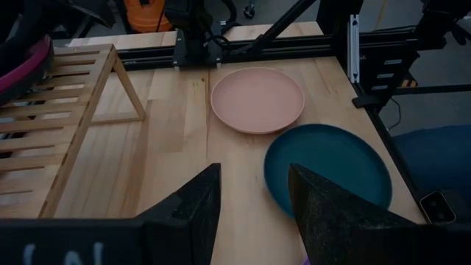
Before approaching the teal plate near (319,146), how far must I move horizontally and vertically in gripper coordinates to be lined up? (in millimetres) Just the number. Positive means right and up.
(141, -115)
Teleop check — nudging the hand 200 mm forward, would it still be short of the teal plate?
Yes
